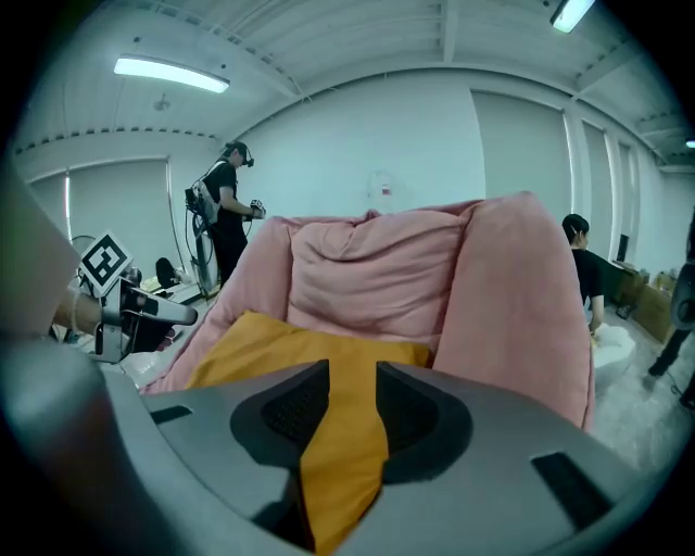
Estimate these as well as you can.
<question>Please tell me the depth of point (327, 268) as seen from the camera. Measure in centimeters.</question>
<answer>Roughly 32.6 centimeters</answer>
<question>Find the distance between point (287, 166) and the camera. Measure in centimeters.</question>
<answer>Roughly 218.6 centimeters</answer>
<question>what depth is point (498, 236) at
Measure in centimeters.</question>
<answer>Roughly 16.5 centimeters</answer>
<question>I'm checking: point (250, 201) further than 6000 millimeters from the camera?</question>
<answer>No</answer>
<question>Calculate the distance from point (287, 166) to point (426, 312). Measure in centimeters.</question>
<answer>Roughly 284.2 centimeters</answer>
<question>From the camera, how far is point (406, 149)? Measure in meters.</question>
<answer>Roughly 1.632 meters</answer>
